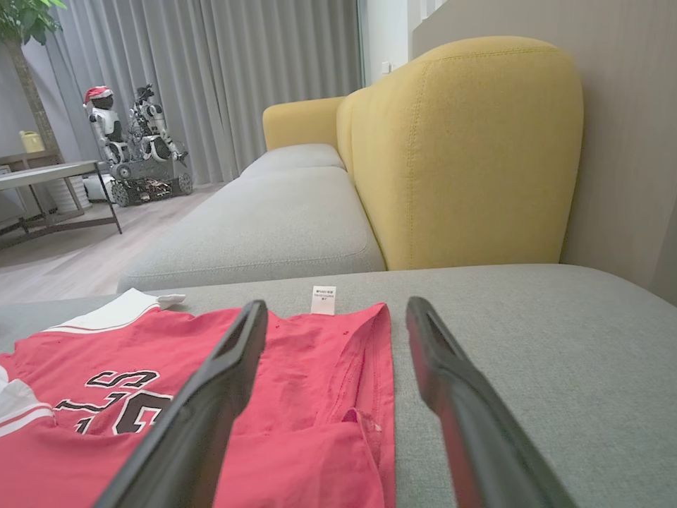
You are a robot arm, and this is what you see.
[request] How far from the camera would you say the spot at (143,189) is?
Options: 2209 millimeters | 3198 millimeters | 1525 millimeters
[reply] 3198 millimeters
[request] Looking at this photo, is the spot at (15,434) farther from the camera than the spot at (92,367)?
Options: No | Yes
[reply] No
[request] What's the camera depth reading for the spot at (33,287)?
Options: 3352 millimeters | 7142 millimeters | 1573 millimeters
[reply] 1573 millimeters
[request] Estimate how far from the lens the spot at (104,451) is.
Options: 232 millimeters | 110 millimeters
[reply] 232 millimeters
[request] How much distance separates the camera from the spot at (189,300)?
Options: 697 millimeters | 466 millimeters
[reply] 466 millimeters
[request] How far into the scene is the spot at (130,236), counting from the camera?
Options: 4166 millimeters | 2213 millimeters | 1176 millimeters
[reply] 2213 millimeters
